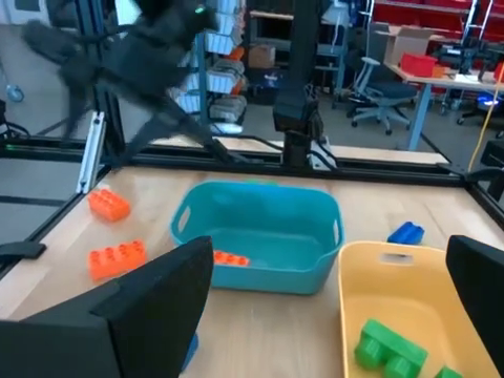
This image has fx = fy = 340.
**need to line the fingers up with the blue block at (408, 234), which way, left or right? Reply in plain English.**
Aligning the TCP with the blue block at (408, 234) requires a shift to the right.

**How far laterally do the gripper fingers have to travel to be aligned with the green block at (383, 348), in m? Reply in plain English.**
The side-to-side move that centers the gripper on the green block at (383, 348) is 0.071m to the right.

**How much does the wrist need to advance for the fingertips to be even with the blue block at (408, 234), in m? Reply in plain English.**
Along the gripper's pointing direction, the blue block at (408, 234) lies ahead of the fingertips by 0.355m.

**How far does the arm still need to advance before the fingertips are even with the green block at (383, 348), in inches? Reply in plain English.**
Ignoring sideways offset, the green block at (383, 348) is ahead of the fingertips along the tool axis by 6.0in.

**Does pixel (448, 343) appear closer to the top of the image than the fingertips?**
No.

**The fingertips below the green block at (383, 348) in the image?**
No.

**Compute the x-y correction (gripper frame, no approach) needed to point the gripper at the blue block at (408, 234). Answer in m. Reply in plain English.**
Aligning the claw with the blue block at (408, 234) in gripper coordinates takes 0.155m to the right and 0.185m down.

